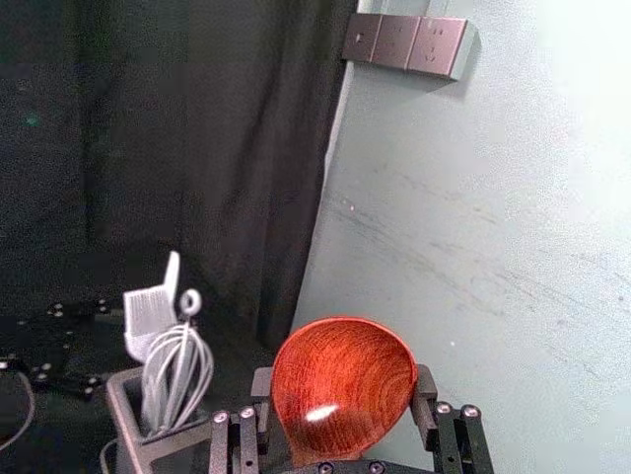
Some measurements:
**Give an estimate of the distance between the spot at pixel (559,76) and the wall sockets at pixel (409,43). (Unit: cm) Round it.**
25 centimetres

**Compare the wall sockets at pixel (409,43) with the spot at pixel (298,256): which one is closer to the camera?**
the wall sockets at pixel (409,43)

**Okay, the spot at pixel (379,183) versus the spot at pixel (552,72): which one's closer to the camera?**
the spot at pixel (552,72)

**Not the pixel distance, the real one: how far is the spot at pixel (298,256) from the spot at pixel (552,72), in cm? Round it.**
62 centimetres

**So how far away from us is the spot at pixel (559,76) in this picture, in cm? Round it.**
55 centimetres

**Which has the larger distance to the camera, the spot at pixel (596,29) or the spot at pixel (234,300)?**
the spot at pixel (234,300)

**What distance is there between the spot at pixel (379,183) and the spot at pixel (596,29), in cm? Round it.**
42 centimetres

